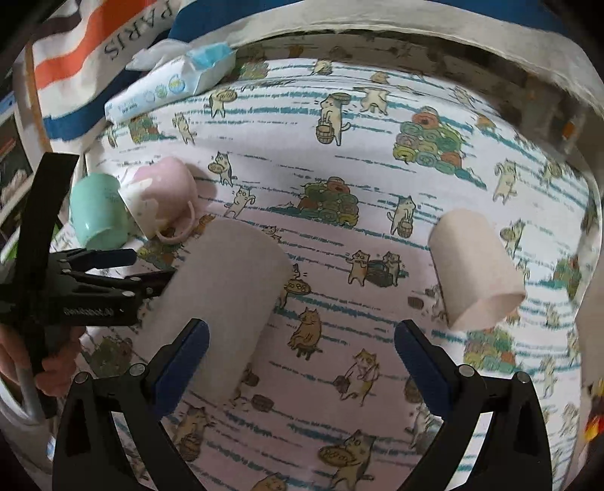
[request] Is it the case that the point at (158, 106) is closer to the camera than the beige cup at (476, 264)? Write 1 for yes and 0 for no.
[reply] 0
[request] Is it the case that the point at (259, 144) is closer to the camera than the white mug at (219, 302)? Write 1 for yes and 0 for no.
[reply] 0
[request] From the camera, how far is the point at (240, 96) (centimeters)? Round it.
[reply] 20 centimeters
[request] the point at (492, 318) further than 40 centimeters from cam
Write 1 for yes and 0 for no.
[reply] 0
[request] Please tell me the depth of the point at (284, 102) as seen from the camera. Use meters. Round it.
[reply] 0.20 meters
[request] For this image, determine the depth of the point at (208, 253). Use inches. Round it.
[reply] 6 inches
